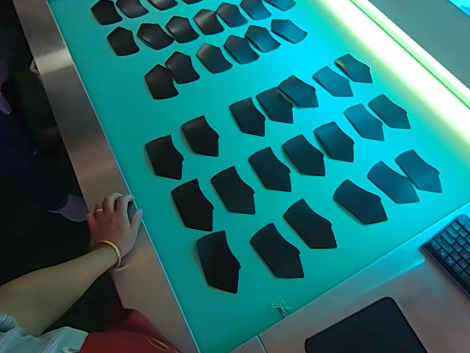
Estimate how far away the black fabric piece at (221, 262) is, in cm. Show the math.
Edges: (214, 232), (234, 293)
Actual size ≈ 13.7 cm
Size in pixels = sqrt((234 - 214)^2 + (293 - 232)^2) = 64 px
Focal length ≈ 320 px
Depth = focal length * actual size / size in pixels = 320 * 13.7 / 64 = 68.5 cm
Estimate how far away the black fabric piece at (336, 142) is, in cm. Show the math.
Edges: (318, 127), (353, 161)
Actual size ≈ 13.2 cm
Size in pixels = sqrt((353 - 318)^2 + (161 - 127)^2) = 49 px
Depth = focal length * actual size / size in pixels = 320 * 13.2 / 49 = 86.2 cm
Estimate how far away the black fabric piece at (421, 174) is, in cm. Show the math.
Edges: (405, 151), (439, 193)
Actual size ≈ 14.0 cm
Size in pixels = sqrt((439 - 405)^2 + (193 - 151)^2) = 54 px
Depth = focal length * actual size / size in pixels = 320 * 14.0 / 54 = 83.0 cm
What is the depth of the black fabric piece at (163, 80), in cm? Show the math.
Edges: (155, 65), (168, 98)
Actual size ≈ 10.3 cm
Size in pixels = sqrt((168 - 155)^2 + (98 - 65)^2) = 35 px
Depth = focal length * actual size / size in pixels = 320 * 10.3 / 35 = 94.2 cm
